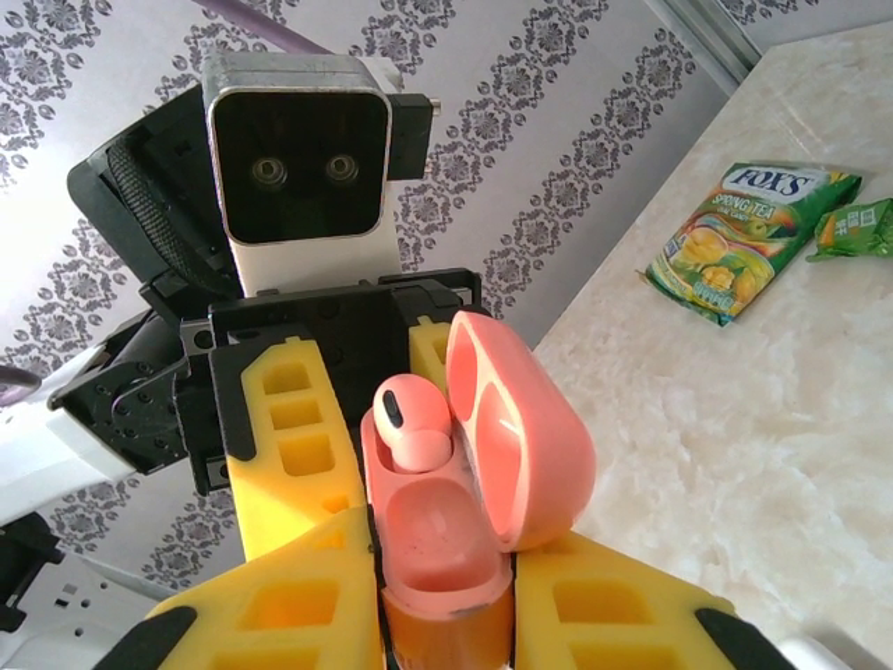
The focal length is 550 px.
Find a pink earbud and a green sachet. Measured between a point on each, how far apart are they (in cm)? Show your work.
Pink earbud: at (410, 411), depth ~ 10.5 cm
Green sachet: at (857, 229), depth ~ 37.2 cm
Offset in the image plane ~ 30.2 cm
Depth offset = 37.2 - 10.5 = 26.7 cm
Distance = sqrt(offset in the image plane**2 + depth offset**2) = sqrt(30.2**2 + 26.7**2) = 40.3 cm
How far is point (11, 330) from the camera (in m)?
0.617
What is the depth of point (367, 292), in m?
0.161
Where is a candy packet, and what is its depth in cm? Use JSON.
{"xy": [763, 208], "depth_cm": 45.2}
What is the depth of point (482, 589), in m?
0.078
